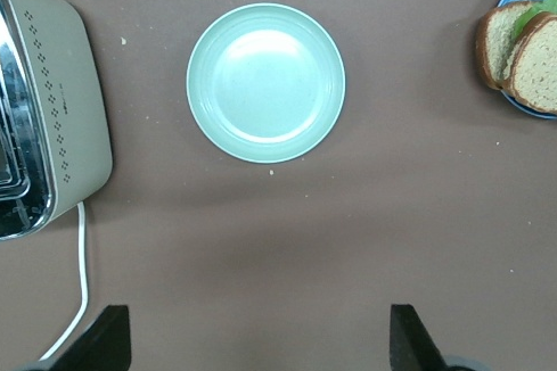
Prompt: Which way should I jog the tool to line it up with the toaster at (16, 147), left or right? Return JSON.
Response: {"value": "left"}

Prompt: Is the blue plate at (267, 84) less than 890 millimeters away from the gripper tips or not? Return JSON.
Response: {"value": true}

